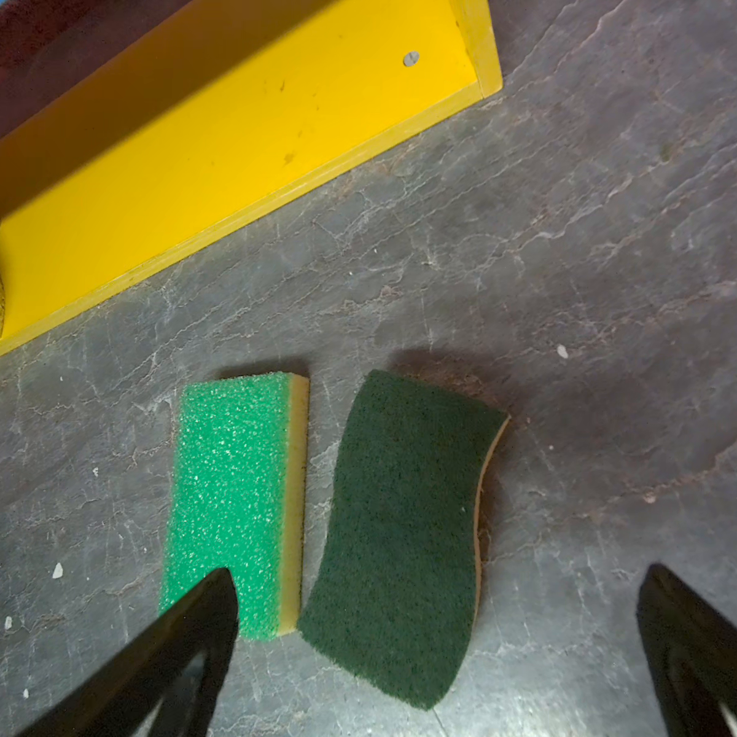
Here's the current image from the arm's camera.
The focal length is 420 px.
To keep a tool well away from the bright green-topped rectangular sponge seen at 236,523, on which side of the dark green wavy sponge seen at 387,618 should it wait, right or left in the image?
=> right
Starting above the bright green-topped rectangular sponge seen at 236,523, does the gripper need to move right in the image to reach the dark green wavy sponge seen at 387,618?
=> yes
